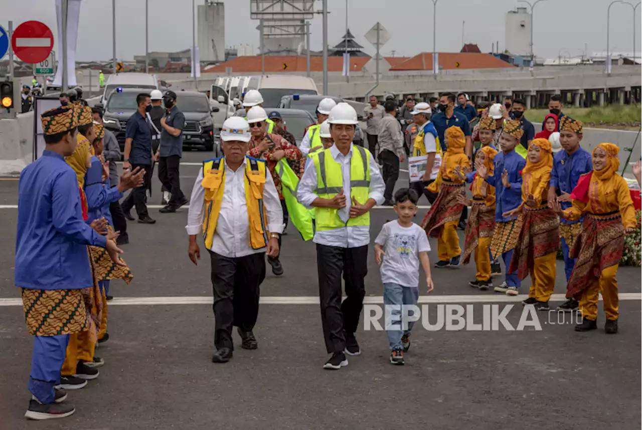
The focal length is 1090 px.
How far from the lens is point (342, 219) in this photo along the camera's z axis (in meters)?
8.14

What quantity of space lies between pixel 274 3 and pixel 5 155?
138 feet

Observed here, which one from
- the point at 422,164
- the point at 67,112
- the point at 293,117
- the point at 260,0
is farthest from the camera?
the point at 260,0

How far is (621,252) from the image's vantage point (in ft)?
30.5

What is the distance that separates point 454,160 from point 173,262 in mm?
3540

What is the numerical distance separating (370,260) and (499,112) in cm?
478

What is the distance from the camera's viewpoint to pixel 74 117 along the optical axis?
6.85 meters

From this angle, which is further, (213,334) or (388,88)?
(388,88)

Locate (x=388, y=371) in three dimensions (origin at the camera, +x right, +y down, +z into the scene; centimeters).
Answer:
(50, 115, 798)

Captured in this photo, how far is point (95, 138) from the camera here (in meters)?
9.40

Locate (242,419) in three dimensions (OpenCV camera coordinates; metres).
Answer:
(-0.49, 1.27, 6.73)

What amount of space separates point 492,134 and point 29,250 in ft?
22.0

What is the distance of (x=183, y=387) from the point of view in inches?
296

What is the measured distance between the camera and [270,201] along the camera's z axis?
848 cm

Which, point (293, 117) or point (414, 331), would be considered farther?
point (293, 117)

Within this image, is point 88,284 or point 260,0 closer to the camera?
point 88,284

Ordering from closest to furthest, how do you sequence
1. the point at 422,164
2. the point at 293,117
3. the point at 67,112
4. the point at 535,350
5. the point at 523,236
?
the point at 67,112, the point at 535,350, the point at 523,236, the point at 422,164, the point at 293,117

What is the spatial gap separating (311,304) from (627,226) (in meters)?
3.15

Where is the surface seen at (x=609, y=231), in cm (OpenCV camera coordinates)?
(246, 14, 927)

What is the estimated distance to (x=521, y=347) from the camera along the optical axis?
875 centimetres

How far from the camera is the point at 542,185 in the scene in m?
10.2

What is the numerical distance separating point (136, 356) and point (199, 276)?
12.2 ft

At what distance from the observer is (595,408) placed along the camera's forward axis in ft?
23.1
